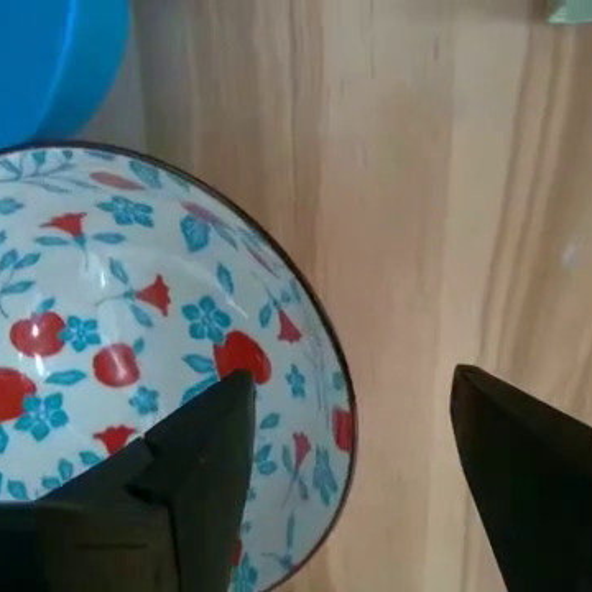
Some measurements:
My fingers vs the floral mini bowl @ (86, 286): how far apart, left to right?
Left: 7.9 centimeters.
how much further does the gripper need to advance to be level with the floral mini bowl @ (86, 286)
5.9 centimeters.
